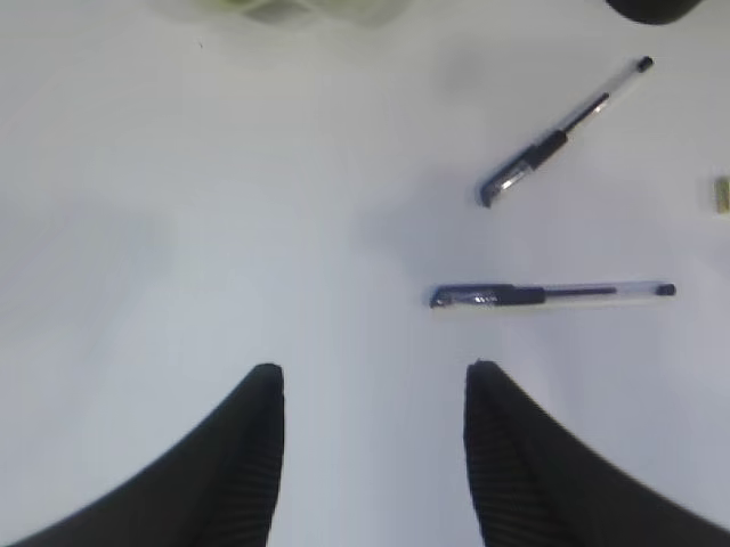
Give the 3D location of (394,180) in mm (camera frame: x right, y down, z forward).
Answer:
(17, -45, 335)

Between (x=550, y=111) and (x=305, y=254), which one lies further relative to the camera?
(x=550, y=111)

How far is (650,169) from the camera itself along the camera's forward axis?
357mm

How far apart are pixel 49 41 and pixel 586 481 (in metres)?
0.359

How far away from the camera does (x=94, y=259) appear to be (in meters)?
0.307

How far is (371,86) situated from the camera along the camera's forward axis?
0.343m

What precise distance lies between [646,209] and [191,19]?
0.983 ft

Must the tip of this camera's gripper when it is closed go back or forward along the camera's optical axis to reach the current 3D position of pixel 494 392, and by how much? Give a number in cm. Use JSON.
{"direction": "back", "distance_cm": 1.9}

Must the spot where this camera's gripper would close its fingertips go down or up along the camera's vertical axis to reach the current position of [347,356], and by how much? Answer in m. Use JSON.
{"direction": "down", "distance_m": 0.025}

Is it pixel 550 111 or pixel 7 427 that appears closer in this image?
pixel 7 427

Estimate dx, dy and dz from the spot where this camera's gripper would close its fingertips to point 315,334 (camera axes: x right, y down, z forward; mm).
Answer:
(-31, 13, 194)

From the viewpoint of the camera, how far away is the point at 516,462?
86mm

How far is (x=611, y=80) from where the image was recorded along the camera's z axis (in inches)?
14.29

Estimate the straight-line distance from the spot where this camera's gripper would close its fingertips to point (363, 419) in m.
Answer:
0.199

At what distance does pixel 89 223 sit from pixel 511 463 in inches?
11.26

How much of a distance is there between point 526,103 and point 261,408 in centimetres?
30.8

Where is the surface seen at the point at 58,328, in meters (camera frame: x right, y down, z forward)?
(-0.162, 0.039, 0.299)

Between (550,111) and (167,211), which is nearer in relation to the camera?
(167,211)

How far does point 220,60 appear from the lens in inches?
13.14

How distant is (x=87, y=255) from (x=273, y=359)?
0.115 meters

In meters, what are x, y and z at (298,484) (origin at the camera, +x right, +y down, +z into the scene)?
(-0.036, 0.123, 0.301)

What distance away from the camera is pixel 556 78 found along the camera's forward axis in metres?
0.359

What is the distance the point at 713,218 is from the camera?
1.170ft

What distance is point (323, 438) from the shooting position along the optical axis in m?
0.307

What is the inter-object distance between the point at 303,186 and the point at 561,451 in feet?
0.861
